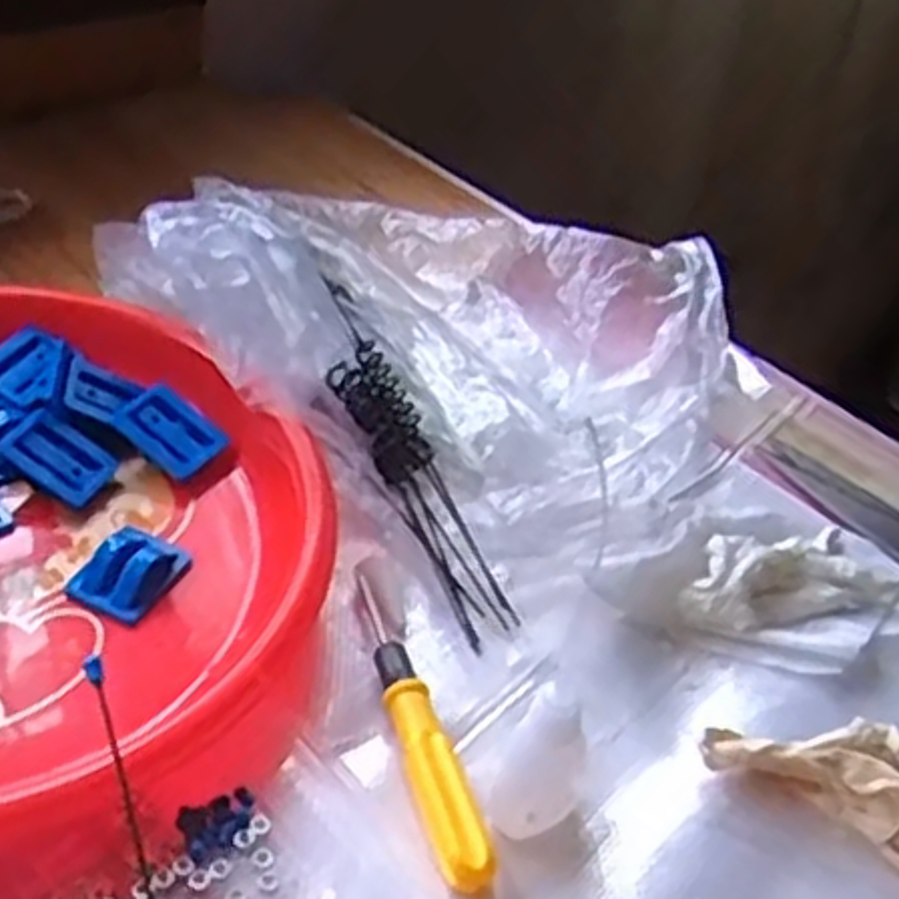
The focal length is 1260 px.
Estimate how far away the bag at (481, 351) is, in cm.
57.3
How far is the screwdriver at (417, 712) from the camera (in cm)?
46.0
